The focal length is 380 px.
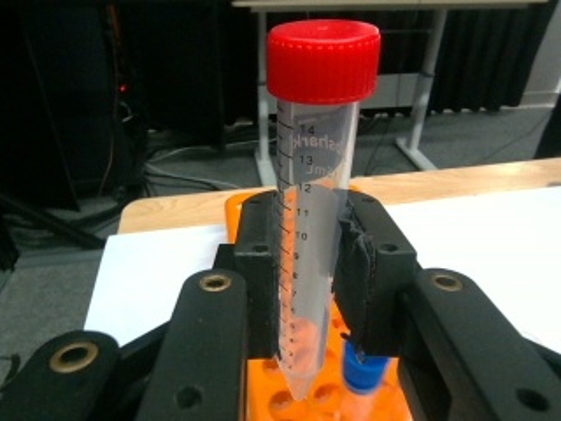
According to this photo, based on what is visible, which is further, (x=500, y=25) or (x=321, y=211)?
(x=500, y=25)

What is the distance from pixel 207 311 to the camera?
0.200 ft

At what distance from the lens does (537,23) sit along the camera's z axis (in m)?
2.141

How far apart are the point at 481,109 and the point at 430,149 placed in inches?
29.05

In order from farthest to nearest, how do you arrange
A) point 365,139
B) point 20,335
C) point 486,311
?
1. point 365,139
2. point 20,335
3. point 486,311

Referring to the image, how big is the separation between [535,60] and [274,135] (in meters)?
1.669

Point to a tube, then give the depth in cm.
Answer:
(312,228), 8.0 cm

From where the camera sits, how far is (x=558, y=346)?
27.0cm

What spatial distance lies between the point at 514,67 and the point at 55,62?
7.869 ft

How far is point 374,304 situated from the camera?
77mm

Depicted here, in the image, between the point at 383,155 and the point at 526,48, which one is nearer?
the point at 383,155

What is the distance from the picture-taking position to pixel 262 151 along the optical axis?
1.756 meters

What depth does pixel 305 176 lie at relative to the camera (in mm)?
73

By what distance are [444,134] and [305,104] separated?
2294 mm

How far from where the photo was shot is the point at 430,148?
6.471 feet

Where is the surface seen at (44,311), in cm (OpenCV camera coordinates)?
(-67.8, 29.0, 107.1)

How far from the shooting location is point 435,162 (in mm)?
1834

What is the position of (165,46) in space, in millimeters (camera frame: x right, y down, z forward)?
(-487, -695, 1599)
